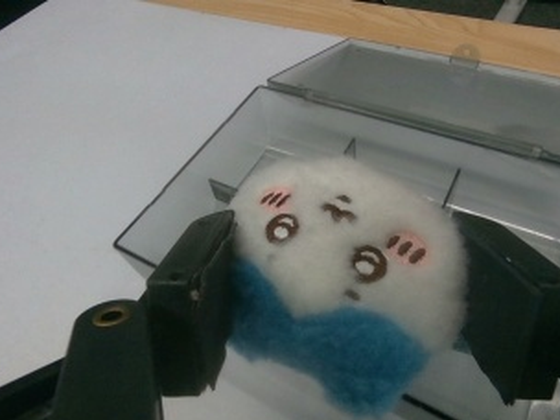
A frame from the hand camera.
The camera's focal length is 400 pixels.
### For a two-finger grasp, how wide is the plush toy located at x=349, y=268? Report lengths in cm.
approx. 4.8cm

